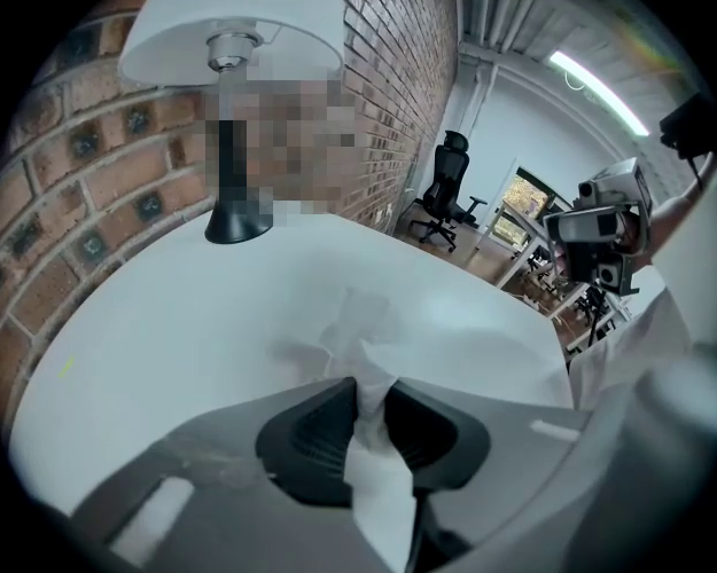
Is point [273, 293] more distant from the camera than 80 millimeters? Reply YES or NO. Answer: YES
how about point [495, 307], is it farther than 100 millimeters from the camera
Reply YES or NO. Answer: YES
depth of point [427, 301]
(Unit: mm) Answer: 171 millimeters
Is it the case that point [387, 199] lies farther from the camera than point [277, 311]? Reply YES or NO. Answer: YES
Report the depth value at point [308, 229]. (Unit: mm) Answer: 226 millimeters
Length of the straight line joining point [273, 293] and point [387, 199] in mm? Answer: 1203 millimeters
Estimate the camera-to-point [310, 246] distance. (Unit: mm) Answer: 200 millimeters
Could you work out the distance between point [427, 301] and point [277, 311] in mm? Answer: 142 millimeters
